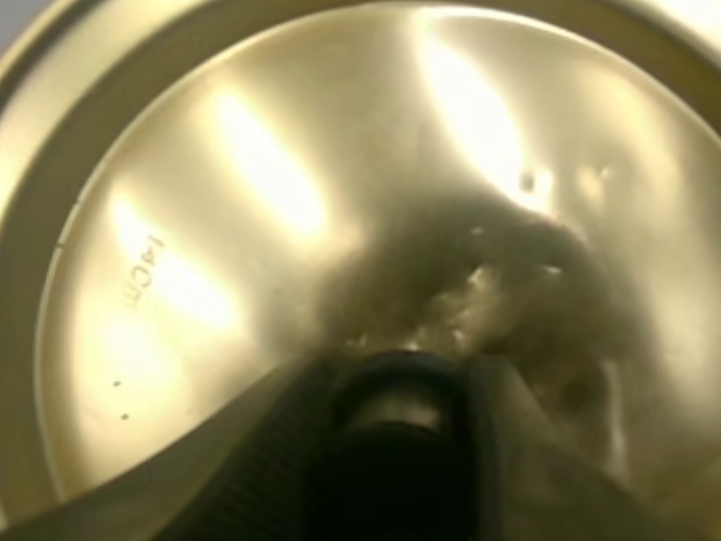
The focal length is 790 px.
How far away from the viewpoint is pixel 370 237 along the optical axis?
0.477 feet

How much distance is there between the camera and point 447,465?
11.0cm

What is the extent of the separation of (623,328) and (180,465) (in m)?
0.084

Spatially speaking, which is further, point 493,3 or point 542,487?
point 493,3

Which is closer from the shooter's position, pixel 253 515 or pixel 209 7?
pixel 253 515

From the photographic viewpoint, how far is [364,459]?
0.112 metres

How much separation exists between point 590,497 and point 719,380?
0.078m

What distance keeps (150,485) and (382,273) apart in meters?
0.068

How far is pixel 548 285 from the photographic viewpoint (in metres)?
0.142

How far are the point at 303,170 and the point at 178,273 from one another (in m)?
0.030

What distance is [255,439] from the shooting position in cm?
9.7

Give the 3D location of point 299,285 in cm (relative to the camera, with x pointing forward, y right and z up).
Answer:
(14.8, -1.1, -0.3)

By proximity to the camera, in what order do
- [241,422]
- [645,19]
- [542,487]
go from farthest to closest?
[645,19] > [241,422] > [542,487]

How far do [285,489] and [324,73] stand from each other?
7.5 centimetres

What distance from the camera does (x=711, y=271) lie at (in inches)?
5.43

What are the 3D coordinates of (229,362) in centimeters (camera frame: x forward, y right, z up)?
(15.1, -2.3, -1.6)

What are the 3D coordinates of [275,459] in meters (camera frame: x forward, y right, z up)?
(0.101, -0.010, -0.023)

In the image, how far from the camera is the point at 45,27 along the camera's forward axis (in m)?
0.145

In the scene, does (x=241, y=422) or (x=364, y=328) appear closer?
(x=241, y=422)

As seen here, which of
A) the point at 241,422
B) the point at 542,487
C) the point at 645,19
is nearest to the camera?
the point at 542,487

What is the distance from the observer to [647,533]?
0.223 feet

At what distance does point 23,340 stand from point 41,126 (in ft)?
0.132

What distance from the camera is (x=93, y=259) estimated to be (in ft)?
0.513
